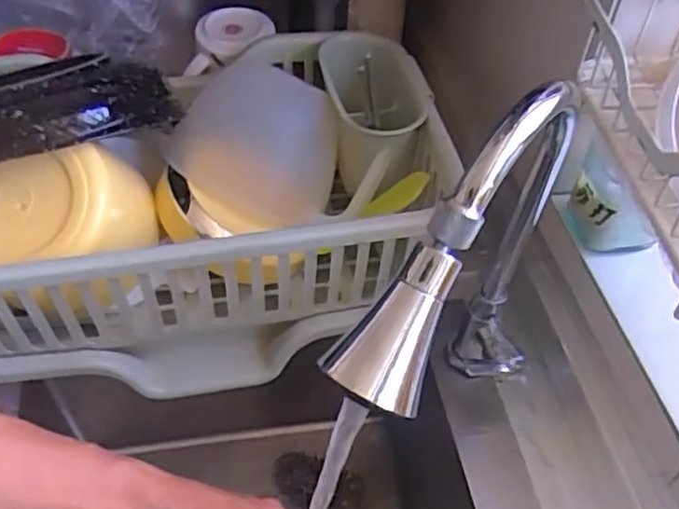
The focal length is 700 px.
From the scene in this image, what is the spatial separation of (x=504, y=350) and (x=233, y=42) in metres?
0.387

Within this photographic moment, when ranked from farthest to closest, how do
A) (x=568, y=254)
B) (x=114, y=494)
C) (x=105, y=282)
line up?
(x=568, y=254) → (x=105, y=282) → (x=114, y=494)

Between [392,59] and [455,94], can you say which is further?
[455,94]

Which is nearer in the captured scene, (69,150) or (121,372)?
(69,150)

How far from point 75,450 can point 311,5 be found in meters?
0.633

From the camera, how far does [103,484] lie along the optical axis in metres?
0.382

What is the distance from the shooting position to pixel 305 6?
0.853 m

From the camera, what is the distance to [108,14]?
0.666 metres

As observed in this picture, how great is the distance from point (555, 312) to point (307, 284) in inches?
8.79

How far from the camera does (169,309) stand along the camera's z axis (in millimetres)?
596

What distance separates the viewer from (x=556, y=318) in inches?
24.68

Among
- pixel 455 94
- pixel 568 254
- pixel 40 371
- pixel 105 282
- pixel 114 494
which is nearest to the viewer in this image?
pixel 114 494

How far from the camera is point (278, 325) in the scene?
1.943 ft

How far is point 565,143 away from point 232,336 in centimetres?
31.4

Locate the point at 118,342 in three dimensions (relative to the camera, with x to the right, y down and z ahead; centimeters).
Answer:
(-18.0, 7.2, 56.5)

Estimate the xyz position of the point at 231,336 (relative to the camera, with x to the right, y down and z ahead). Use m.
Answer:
(-0.092, 0.070, 0.592)

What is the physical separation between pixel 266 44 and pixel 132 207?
0.208m

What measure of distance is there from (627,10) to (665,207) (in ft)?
0.541

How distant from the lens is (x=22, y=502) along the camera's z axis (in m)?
0.360

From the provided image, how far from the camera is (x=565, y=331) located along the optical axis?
0.626 metres

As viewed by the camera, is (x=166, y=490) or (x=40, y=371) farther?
(x=40, y=371)

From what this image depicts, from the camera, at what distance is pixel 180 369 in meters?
0.588

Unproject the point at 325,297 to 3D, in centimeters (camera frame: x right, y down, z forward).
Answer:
(-1.2, 3.9, 62.0)
